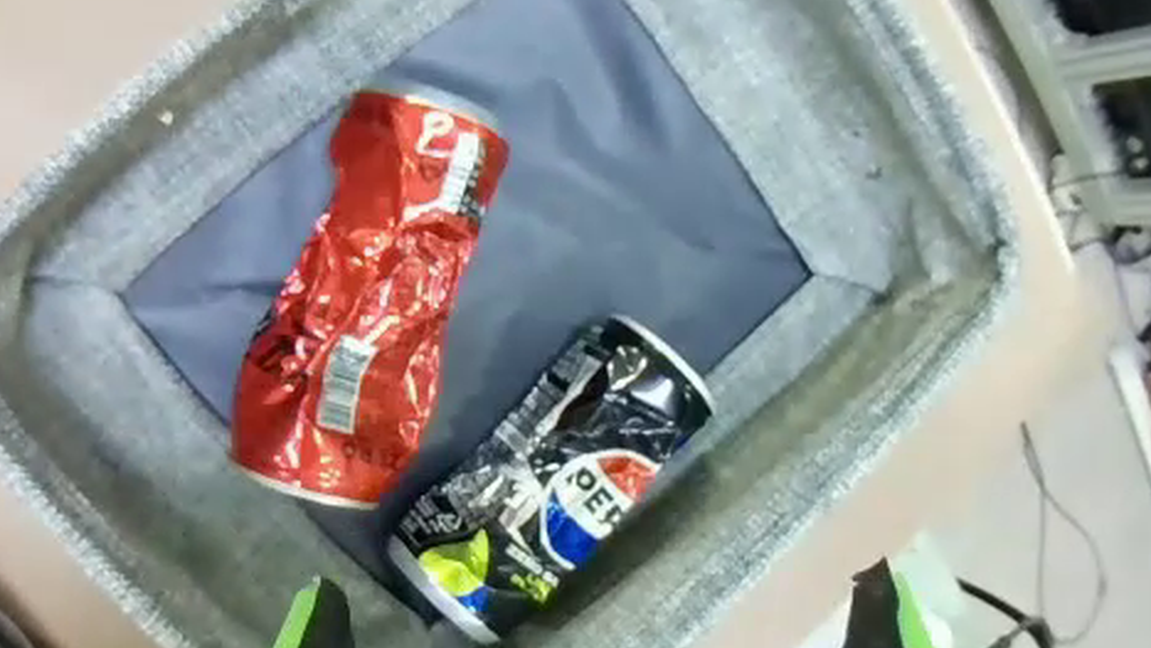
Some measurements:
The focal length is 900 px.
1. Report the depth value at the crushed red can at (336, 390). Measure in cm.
roughly 25.7 centimeters
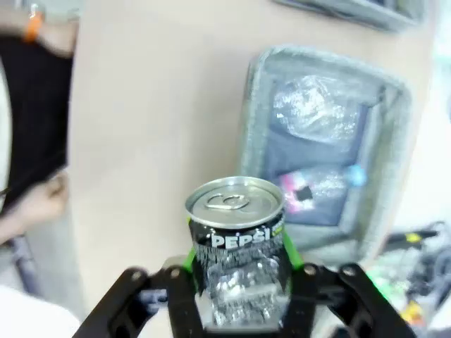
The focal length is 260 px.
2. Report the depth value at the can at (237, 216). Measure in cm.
roughly 11.6 centimeters
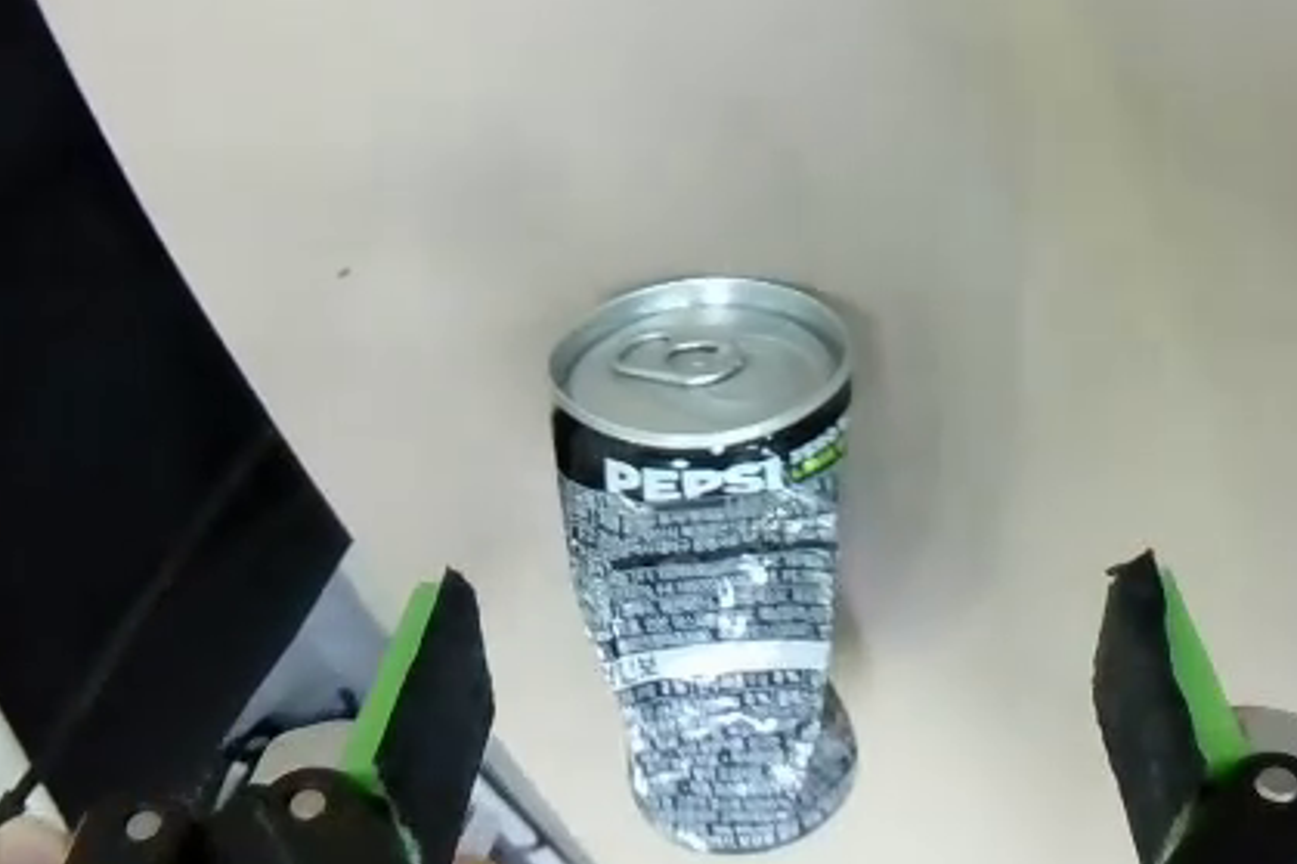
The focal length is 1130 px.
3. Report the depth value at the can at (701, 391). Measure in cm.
roughly 17.5 centimeters
